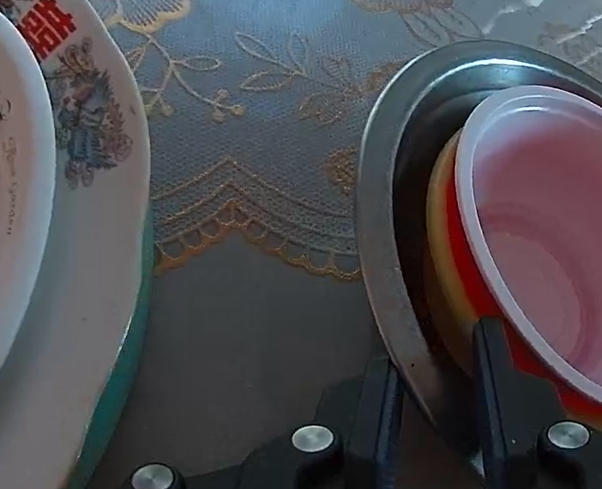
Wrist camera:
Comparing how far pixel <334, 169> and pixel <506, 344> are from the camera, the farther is pixel <334, 169>.
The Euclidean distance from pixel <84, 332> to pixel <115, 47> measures 0.078 m.
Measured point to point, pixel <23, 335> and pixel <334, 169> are 0.127 m apart.
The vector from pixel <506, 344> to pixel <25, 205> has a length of 0.114 m.
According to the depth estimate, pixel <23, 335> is 0.102 m from the camera.
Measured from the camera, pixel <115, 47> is 0.135 m away.
